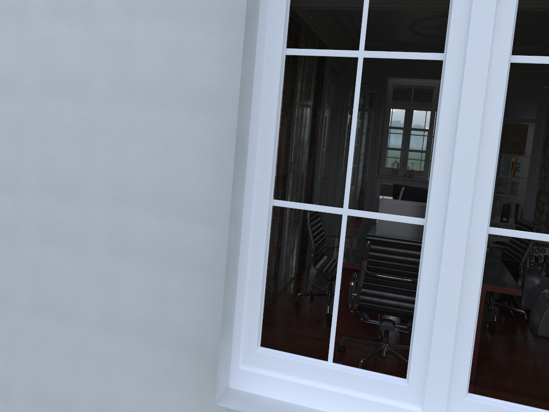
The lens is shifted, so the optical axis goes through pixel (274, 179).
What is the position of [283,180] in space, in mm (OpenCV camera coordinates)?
(91, 10, 4597)

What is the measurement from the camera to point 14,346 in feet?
7.49

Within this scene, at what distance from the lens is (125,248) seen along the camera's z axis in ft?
6.78

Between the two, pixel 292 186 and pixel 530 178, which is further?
pixel 530 178

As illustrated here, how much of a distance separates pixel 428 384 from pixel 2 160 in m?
2.06

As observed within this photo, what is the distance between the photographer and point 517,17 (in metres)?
4.64

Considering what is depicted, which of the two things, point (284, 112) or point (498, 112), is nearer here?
point (498, 112)

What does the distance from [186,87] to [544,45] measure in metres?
5.22

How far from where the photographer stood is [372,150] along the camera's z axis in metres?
7.12

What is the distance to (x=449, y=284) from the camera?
1.55m

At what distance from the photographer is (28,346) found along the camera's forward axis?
2.26 meters

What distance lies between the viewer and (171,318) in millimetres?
2019

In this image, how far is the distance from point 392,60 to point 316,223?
3.34m

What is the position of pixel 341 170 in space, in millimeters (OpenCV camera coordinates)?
(1031, -140, 7274)

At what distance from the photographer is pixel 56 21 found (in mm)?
2100

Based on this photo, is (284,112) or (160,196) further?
(284,112)

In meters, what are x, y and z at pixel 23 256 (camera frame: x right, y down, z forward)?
(-1.18, 0.36, 2.23)

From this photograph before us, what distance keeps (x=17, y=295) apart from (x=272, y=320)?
8.06 ft

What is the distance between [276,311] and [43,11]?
3.30 meters

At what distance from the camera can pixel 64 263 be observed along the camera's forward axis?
217 cm

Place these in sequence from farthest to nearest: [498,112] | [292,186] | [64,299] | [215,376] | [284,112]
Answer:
1. [292,186]
2. [284,112]
3. [64,299]
4. [215,376]
5. [498,112]

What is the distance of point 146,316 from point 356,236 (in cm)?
299

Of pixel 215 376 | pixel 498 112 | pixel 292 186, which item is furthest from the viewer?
pixel 292 186
